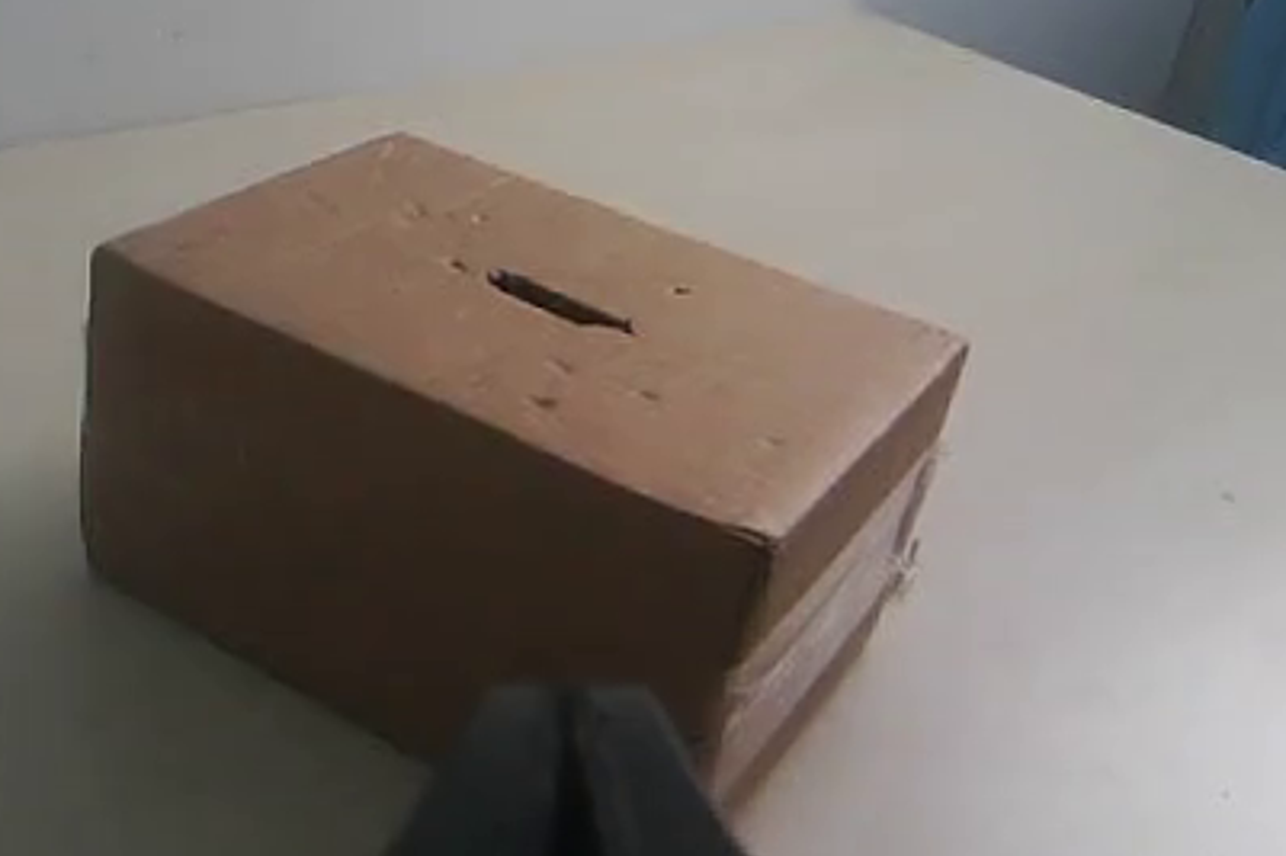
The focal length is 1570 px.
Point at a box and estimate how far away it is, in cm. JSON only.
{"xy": [444, 434], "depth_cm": 36.2}
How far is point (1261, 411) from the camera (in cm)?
65.1
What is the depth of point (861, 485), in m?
0.380
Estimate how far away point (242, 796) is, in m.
0.390
